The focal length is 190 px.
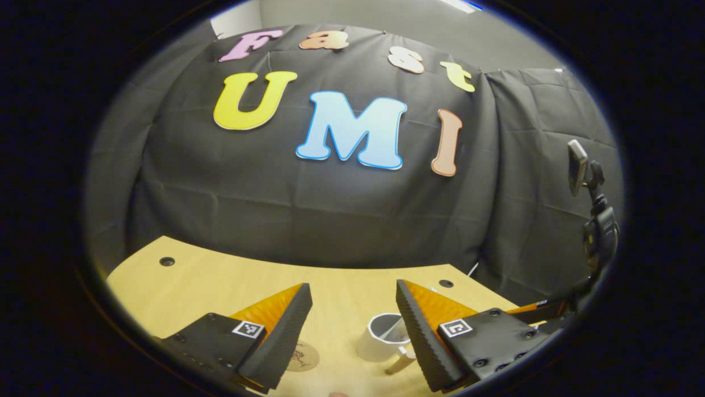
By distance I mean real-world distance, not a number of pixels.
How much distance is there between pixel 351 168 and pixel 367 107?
0.995 feet

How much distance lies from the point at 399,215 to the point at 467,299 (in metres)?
0.461

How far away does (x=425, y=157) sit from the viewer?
689mm

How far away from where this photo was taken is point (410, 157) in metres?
0.681

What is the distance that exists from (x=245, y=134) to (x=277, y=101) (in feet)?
0.670

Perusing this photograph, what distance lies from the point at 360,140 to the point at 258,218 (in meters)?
0.516

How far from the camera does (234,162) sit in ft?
1.883

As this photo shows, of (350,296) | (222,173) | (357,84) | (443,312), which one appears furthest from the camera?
(357,84)

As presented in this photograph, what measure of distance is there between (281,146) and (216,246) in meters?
0.540

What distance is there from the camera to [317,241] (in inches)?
26.13

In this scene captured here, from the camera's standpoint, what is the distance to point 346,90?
0.637 meters

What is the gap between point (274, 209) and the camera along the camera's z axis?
62.3 centimetres

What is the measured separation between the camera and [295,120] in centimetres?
62.0

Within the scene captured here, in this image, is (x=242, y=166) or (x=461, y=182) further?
(x=461, y=182)

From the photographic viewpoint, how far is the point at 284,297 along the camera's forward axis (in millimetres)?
107

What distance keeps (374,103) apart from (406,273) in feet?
2.626

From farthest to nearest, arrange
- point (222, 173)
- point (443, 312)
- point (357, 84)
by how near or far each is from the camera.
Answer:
point (357, 84)
point (222, 173)
point (443, 312)

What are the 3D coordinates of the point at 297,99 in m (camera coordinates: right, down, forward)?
(-0.229, -0.466, 0.613)

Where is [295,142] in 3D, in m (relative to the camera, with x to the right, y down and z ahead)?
(-0.215, -0.239, 0.627)

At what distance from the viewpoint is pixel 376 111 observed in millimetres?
653

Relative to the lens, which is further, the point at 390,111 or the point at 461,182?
the point at 461,182

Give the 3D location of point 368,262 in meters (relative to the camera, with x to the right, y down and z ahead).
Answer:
(0.066, 0.303, 0.704)

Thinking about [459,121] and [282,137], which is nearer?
[282,137]
